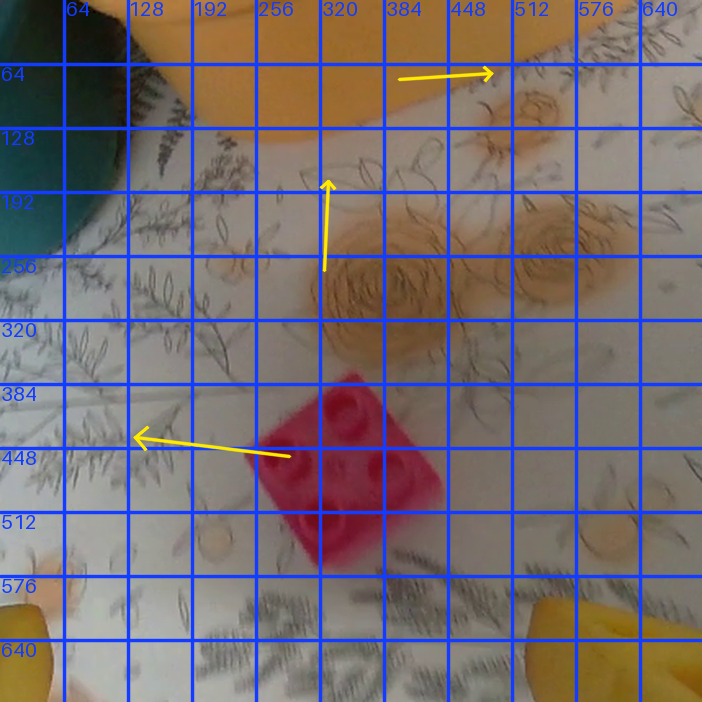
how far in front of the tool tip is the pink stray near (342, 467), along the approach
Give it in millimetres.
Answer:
About 45 millimetres
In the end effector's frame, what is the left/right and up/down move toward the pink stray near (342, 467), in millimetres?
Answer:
Right by 12 millimetres / up by 1 millimetre
